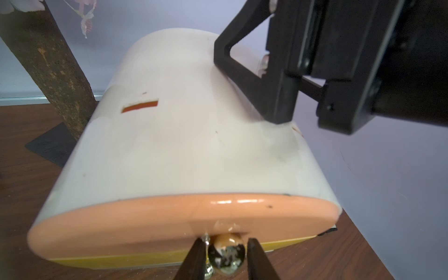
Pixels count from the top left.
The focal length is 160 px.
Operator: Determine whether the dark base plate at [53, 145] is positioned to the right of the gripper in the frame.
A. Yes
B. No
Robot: B
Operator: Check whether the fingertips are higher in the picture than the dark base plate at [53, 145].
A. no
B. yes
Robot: A
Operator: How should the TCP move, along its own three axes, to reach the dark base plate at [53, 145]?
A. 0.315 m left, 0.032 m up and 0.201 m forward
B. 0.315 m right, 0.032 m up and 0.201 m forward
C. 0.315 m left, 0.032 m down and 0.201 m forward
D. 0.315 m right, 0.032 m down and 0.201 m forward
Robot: C
